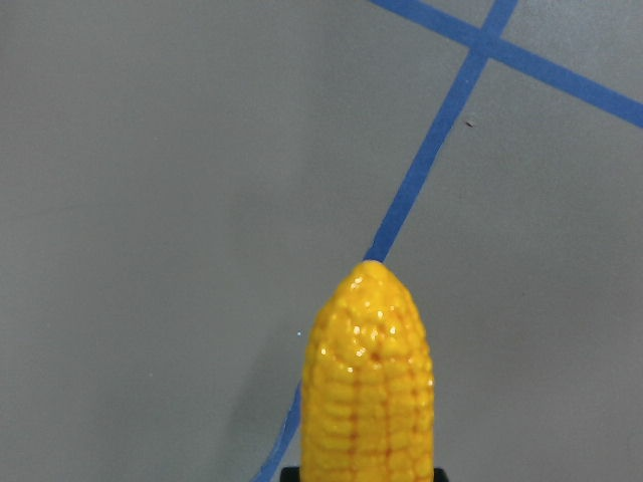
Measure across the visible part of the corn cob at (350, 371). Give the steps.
Actual size ≈ 3.8 cm
Opposite edges: (304, 371), (431, 372)
Size in the image = √((431 - 304)² + (372 - 371)²) = 127 px
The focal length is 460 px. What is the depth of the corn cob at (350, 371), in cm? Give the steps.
Distance from the camera = focal length × actual size / size in the image = 460 × 3.8 / 127 = 13.8 cm
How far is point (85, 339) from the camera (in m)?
0.258
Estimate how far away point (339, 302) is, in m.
0.141
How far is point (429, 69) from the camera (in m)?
0.232
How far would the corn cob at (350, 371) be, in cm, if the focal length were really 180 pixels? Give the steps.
Distance from the camera = focal length × actual size / size in the image = 180 × 3.8 / 127 = 5.4 cm
